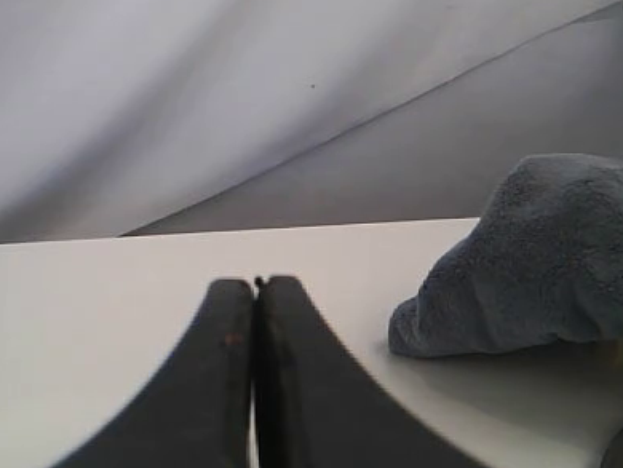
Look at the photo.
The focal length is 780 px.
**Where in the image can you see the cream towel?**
no cream towel in view

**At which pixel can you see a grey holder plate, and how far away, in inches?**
not found

**How far is the towel at <595, 264> from me, looking through this camera in inches? Leave out the unit.**
13.1

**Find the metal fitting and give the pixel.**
not in frame

